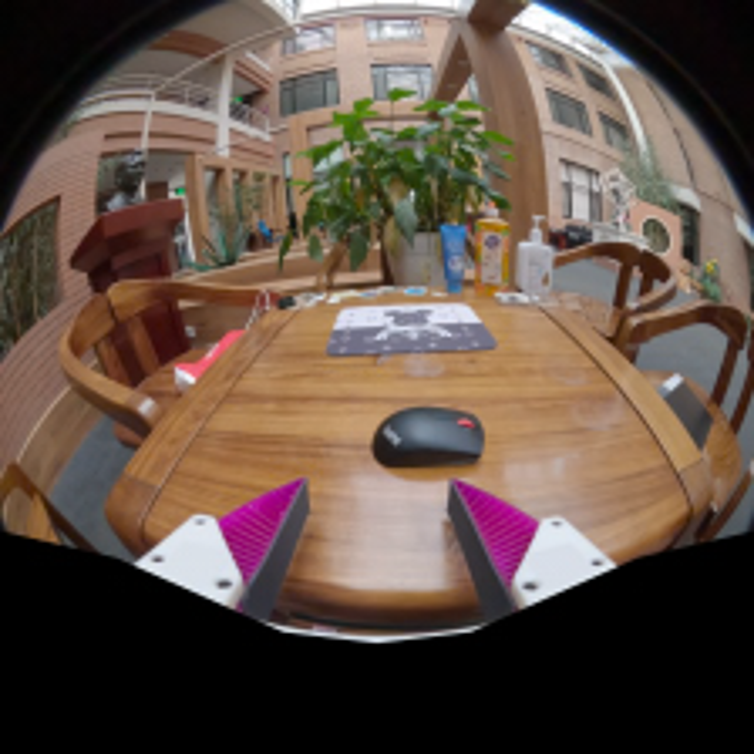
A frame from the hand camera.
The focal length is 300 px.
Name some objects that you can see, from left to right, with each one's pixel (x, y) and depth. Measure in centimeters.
- green potted plant: [250, 200], 485.9 cm
- mouse pad: [425, 328], 47.1 cm
- black computer mouse: [432, 435], 23.4 cm
- blue tube: [452, 237], 58.9 cm
- yellow bottle: [489, 233], 56.4 cm
- white pump bottle: [533, 260], 58.0 cm

